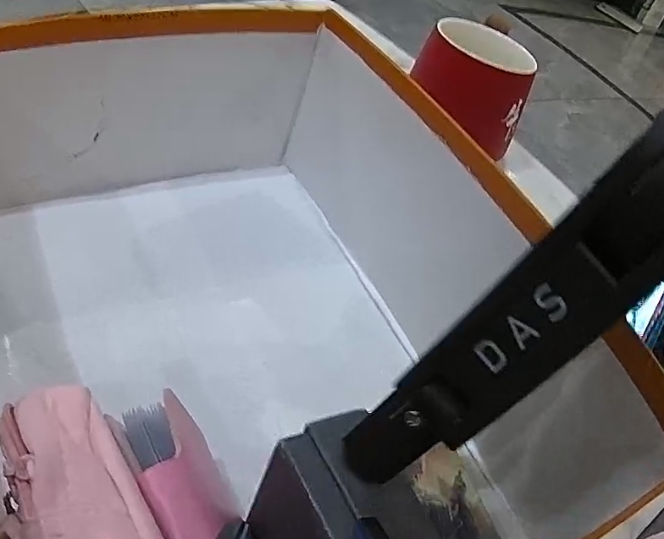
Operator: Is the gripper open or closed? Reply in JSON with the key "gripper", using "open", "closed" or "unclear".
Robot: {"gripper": "unclear"}
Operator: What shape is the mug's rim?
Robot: Round, seen as an oval
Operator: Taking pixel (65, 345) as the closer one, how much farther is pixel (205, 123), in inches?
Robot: About 3.3 inches
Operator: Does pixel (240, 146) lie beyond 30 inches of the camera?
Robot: No
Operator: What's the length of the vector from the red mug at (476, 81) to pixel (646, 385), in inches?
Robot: About 10.0 inches
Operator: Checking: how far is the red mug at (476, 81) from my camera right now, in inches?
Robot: About 15.8 inches
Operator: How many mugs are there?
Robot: There is one mug.
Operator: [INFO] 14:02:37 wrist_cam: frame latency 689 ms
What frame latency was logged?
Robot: 689 ms
